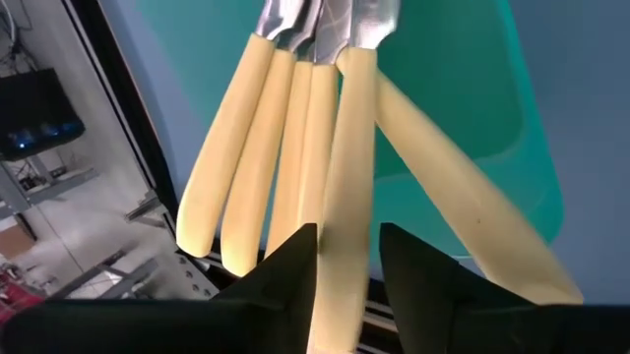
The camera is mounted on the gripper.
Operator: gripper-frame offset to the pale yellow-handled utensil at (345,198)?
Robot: 0.2 cm left, 1.6 cm up, 0.5 cm back
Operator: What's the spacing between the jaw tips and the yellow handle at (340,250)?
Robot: roughly 1.3 cm
